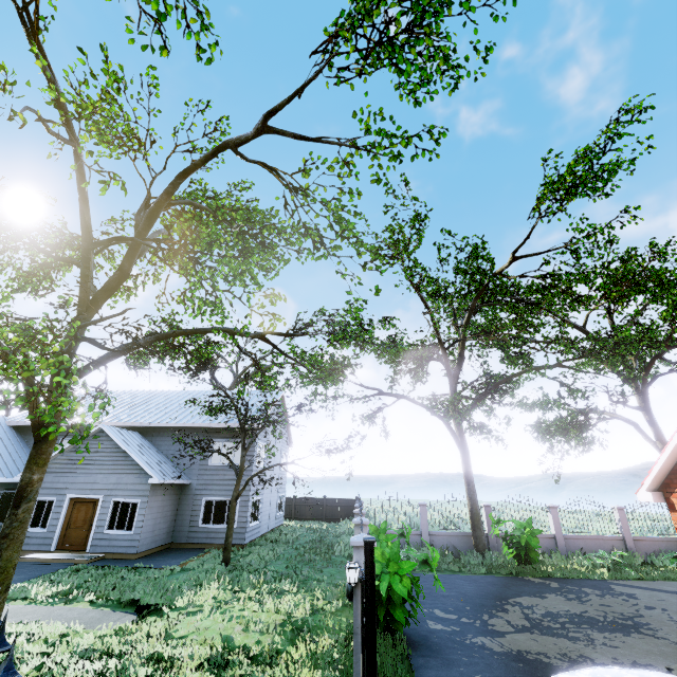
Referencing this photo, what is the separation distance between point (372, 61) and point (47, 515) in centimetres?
2139

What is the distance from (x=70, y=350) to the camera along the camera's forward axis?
8.57 meters

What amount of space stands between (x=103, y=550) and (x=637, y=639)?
18.8 meters

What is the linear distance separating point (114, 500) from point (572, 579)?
20.0m

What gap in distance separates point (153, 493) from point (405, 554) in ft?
40.1

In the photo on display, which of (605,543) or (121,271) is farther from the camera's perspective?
(605,543)

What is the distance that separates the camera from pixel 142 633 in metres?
7.56

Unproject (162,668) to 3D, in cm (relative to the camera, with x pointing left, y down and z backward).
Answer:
(352, 658, -676)

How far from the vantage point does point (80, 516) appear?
1540 centimetres

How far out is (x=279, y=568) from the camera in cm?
1339

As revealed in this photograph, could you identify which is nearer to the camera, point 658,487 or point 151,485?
point 658,487

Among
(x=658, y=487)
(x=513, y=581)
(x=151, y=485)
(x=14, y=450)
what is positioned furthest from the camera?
(x=14, y=450)

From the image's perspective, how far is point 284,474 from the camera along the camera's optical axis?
26.7 m

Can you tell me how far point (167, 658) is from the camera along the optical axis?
667 cm

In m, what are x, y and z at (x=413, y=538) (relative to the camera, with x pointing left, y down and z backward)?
(-3.79, 10.19, -17.20)

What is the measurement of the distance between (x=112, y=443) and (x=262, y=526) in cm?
986

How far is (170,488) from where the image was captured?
56.9 feet

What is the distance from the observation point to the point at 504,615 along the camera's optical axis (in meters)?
9.79

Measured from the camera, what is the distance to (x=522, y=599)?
11188 millimetres

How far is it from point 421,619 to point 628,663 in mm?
4527

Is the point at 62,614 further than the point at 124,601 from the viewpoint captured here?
No

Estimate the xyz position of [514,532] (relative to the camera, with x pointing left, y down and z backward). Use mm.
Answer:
(-7341, 8091, -14109)

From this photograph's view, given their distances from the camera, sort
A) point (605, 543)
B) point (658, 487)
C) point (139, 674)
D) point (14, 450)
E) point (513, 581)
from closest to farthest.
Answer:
1. point (139, 674)
2. point (658, 487)
3. point (513, 581)
4. point (605, 543)
5. point (14, 450)
